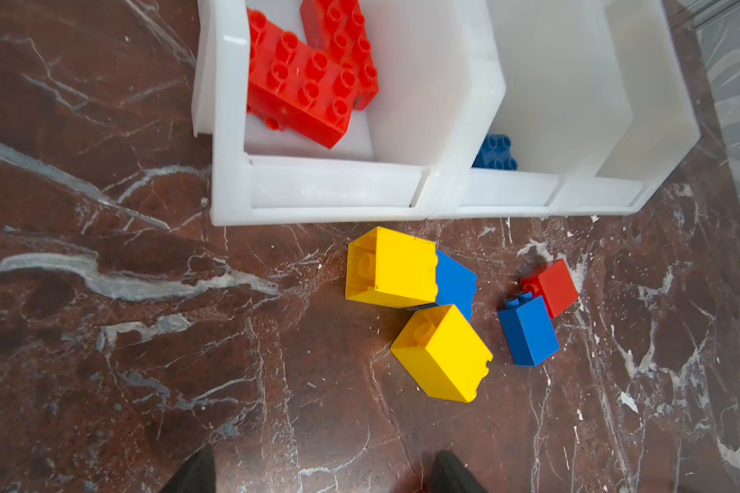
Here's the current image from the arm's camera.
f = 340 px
For the small square blue plastic brick near (525, 319) and the yellow brick near (441, 350), which is farther from the gripper's fingertips?
the small square blue plastic brick
Please indicate whether the gripper jaws are to the right or left of the blue lego near (494, 158) in the image.
left
Which way in the image, up or down, should the robot move the yellow brick near (441, 350) to put it at the blue lego near (494, 158)?
up
